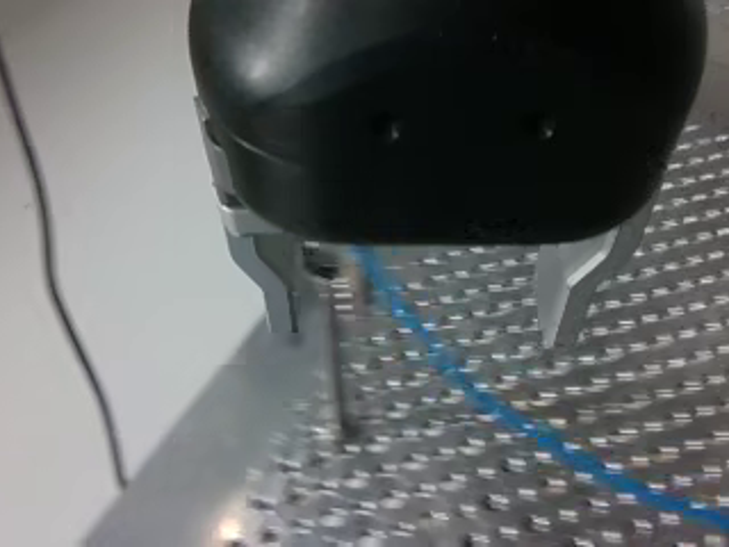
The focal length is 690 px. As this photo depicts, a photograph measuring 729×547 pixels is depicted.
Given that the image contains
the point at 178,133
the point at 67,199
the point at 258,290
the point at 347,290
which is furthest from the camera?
the point at 178,133

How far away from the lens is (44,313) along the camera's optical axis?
0.404 m

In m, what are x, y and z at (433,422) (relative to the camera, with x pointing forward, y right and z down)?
(0.334, 0.034, 0.073)

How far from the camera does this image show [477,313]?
0.372 meters

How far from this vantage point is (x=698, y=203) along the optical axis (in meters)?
0.415

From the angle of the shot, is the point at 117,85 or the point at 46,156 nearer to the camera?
the point at 46,156

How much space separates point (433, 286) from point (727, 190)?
0.637 feet

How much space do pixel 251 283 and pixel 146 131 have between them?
6.49 inches

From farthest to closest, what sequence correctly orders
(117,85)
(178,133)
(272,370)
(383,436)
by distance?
(117,85), (178,133), (272,370), (383,436)

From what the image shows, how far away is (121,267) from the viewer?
1.339 feet

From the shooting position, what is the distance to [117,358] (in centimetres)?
36.9

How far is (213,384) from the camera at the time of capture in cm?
35.0

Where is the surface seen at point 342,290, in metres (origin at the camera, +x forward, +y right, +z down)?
(0.239, -0.007, 0.006)

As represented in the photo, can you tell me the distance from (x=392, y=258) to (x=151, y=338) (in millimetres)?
140

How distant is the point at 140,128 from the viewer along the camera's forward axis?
1.606 feet

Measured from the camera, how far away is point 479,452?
32.4 cm

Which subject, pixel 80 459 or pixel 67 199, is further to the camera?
pixel 67 199

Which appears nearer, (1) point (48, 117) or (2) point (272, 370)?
(2) point (272, 370)

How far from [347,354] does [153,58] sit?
31.9 cm

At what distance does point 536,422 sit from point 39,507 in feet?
0.795

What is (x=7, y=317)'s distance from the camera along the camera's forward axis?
1.326ft

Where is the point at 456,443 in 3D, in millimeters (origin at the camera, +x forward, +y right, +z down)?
(327, 44, 81)

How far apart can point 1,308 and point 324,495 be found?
0.757ft
